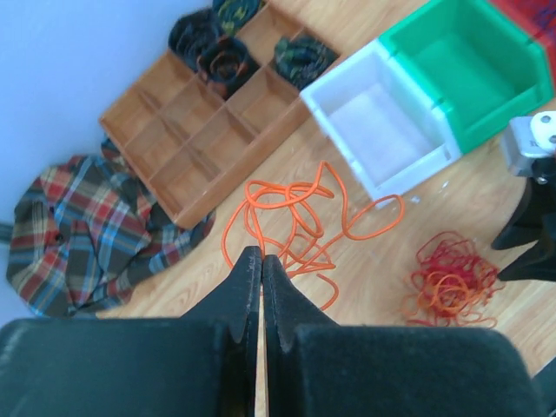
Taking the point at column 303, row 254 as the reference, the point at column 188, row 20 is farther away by 8.6 cm.
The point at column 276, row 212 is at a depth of 55.9 cm.
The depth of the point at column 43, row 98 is 55.8 cm.
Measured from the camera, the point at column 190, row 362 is 3.2 cm away.
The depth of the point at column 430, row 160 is 46.5 cm.
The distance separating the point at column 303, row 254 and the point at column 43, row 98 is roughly 46.0 cm.
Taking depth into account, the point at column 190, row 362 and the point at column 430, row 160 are 48.0 cm apart.
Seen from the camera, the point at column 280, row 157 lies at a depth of 57.8 cm.
